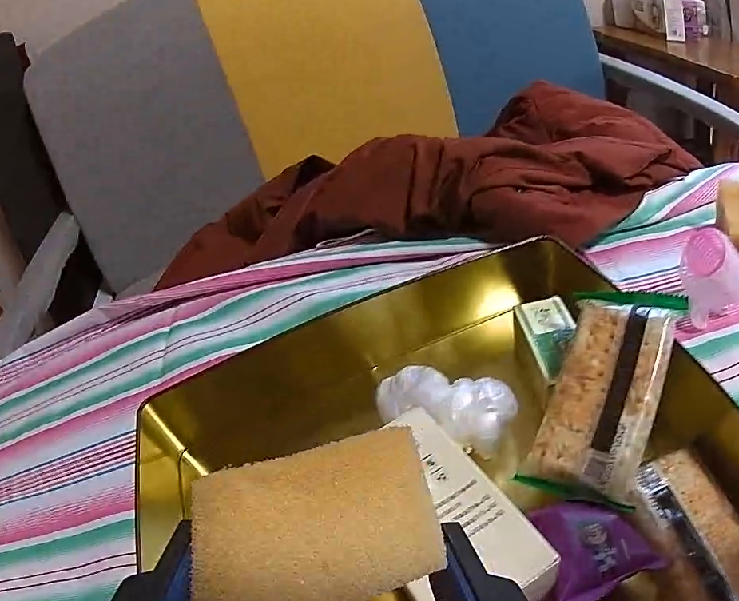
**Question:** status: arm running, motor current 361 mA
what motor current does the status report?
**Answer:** it reports 361 mA.

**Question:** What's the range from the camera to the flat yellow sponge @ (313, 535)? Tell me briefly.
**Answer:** Close to 8.4 centimetres.

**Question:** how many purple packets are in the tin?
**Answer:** there's one purple packet.

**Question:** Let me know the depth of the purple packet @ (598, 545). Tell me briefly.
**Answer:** Approximately 15.9 centimetres.

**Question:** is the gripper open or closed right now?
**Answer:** it's closed around a sponge.

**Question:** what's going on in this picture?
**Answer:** a gripper is holding a yellow sponge over a gold tin with snack packs and small boxes in it, on a table with a striped cloth and a chair behind it.

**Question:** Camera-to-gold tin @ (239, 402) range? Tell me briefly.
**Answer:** It's roughly 28.4 centimetres from the lens.

